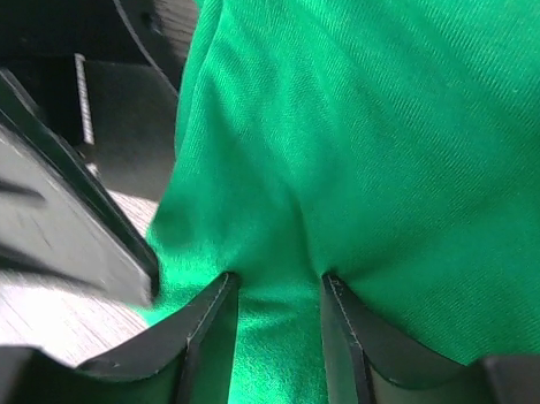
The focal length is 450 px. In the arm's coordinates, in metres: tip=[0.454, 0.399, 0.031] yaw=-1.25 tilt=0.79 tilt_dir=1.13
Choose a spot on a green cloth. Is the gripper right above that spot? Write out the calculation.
Green cloth: at (418, 124)
Going straight down, the gripper lands at: (277, 283)
Gap right in the image ≈ 0.040 m
Gap up in the image ≈ 0.054 m
Image right, in the arm's axes = (cos(yaw), sin(yaw)) = (cos(-1.25), sin(-1.25)) = (0.315, -0.949)
Image up, in the arm's axes = (-sin(yaw), cos(yaw)) = (0.949, 0.315)
Move = gap right × image right + gap up × image up = 0.040 × (0.315, -0.949) + 0.054 × (0.949, 0.315) = (0.064, -0.021) m
Goal = tip + move = (0.454, 0.399) + (0.064, -0.021) = (0.518, 0.378) m
Length of the move = √(0.064² + (-0.021)²) = 0.067 m
Lined up (within 0.02 m)? 0.067 ≥ 0.02, so no
